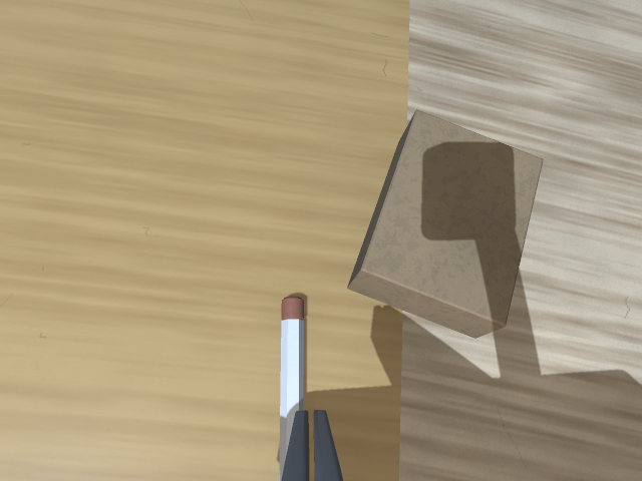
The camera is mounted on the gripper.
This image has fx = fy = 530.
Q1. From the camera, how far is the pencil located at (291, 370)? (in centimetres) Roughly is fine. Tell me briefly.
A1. 21 centimetres from the camera.

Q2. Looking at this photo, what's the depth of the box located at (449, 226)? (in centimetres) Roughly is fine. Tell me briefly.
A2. Maybe 21 centimetres.

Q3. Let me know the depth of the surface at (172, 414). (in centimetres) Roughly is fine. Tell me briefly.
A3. Maybe 20 centimetres.

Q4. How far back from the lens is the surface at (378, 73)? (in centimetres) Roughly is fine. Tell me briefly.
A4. It's roughly 27 centimetres from the lens.

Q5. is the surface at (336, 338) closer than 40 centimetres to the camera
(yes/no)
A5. yes

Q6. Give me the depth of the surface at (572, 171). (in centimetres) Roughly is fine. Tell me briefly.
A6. Around 27 centimetres.

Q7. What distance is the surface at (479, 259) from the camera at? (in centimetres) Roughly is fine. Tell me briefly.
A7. 21 centimetres, roughly.

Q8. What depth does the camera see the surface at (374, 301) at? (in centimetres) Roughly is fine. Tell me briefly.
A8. That's 23 centimetres.

